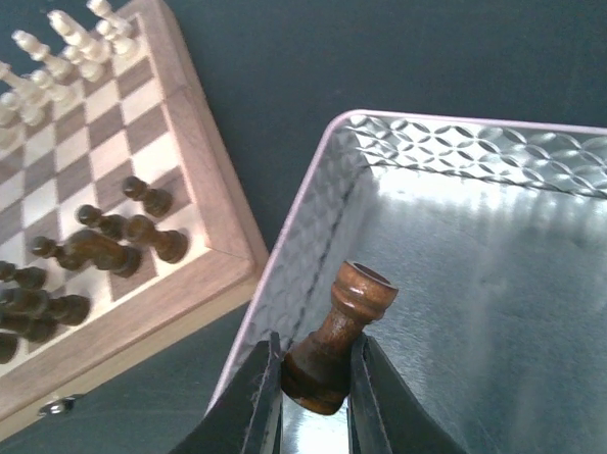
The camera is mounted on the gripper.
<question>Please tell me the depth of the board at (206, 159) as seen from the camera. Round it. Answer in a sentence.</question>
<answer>The board at (206, 159) sits 22 cm from the camera.</answer>
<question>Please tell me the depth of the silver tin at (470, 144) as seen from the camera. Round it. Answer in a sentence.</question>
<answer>The silver tin at (470, 144) sits 16 cm from the camera.</answer>
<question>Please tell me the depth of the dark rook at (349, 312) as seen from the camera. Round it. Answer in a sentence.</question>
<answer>The dark rook at (349, 312) sits 8 cm from the camera.</answer>
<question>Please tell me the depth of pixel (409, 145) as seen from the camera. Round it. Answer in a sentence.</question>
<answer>Pixel (409, 145) sits 18 cm from the camera.</answer>
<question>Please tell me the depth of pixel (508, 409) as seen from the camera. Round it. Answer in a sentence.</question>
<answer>Pixel (508, 409) sits 15 cm from the camera.</answer>
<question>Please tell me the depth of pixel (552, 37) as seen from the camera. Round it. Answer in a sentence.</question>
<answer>Pixel (552, 37) sits 20 cm from the camera.</answer>
